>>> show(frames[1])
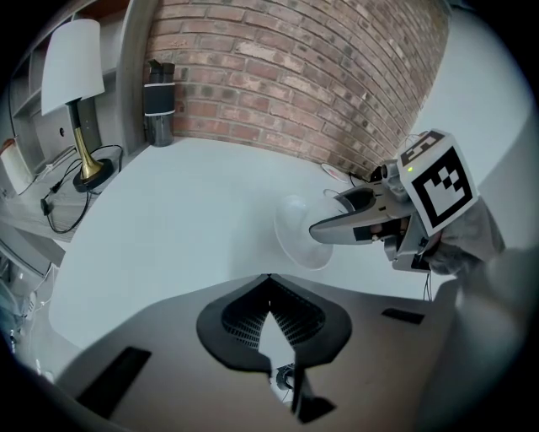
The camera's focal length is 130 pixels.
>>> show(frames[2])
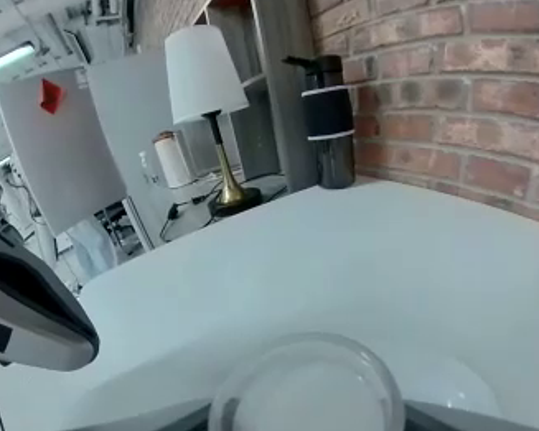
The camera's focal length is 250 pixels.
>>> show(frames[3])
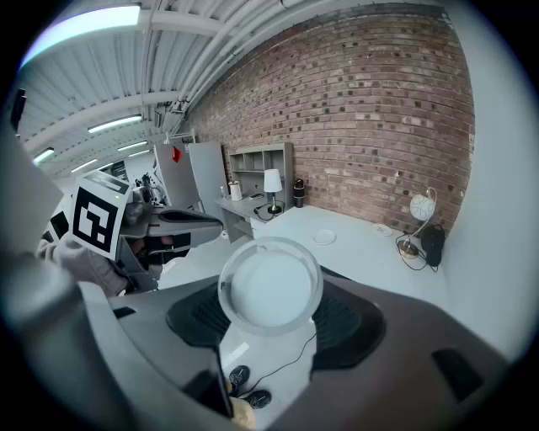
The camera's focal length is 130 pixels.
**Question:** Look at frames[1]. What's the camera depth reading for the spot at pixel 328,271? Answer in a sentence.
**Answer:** The depth is 19.3 centimetres.

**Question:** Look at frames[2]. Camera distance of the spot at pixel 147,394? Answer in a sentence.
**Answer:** Its depth is about 15.5 centimetres.

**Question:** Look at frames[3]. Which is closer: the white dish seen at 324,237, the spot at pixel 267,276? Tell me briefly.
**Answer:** the spot at pixel 267,276

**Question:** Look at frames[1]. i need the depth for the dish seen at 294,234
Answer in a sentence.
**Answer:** It's 21.9 centimetres away.

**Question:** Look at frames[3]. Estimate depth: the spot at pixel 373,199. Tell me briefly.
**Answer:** 79.6 centimetres.

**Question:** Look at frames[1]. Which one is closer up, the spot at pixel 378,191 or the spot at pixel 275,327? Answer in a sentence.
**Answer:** The spot at pixel 275,327 is closest.

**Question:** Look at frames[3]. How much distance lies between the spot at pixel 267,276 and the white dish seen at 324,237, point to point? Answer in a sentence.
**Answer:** They're about 75.0 centimetres apart.

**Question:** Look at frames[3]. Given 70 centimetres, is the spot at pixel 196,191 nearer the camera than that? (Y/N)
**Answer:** N

